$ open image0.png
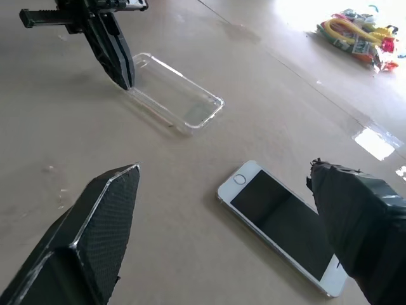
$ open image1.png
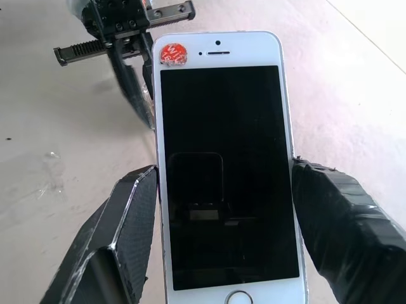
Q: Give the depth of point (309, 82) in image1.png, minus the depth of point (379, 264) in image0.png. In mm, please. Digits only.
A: 172
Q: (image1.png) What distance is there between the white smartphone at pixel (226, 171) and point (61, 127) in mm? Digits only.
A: 184
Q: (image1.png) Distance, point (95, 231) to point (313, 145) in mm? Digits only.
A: 192
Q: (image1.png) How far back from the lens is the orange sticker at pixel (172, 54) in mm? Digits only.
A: 110
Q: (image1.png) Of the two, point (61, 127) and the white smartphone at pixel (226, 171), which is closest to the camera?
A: white smartphone at pixel (226, 171)
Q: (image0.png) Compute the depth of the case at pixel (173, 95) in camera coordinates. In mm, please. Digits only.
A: 271
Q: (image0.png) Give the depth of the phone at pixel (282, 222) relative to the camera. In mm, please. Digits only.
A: 201
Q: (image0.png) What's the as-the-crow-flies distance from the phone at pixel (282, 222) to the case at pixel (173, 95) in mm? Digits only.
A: 167
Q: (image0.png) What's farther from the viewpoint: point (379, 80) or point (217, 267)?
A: point (379, 80)
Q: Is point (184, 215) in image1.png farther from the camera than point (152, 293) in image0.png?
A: nope
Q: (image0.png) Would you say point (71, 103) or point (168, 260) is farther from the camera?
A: point (71, 103)
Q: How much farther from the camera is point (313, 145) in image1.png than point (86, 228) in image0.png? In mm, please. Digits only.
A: 148
